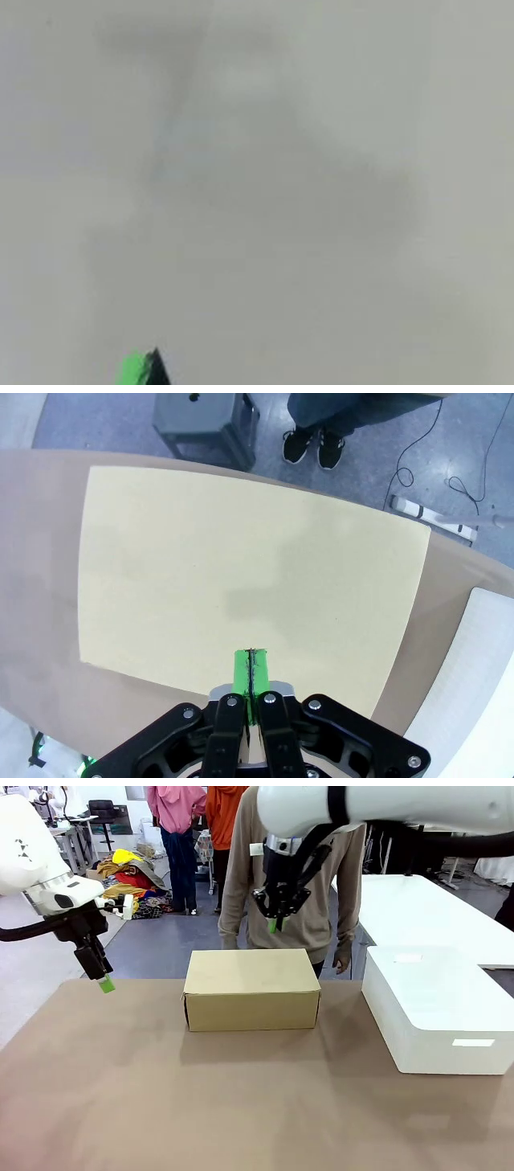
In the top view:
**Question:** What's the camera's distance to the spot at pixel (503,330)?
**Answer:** The depth is 34.5 centimetres.

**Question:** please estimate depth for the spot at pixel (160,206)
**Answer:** 33.1 centimetres from the camera.

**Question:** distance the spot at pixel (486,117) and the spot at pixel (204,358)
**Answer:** Around 18.6 centimetres.

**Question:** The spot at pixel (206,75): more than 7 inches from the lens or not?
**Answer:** yep

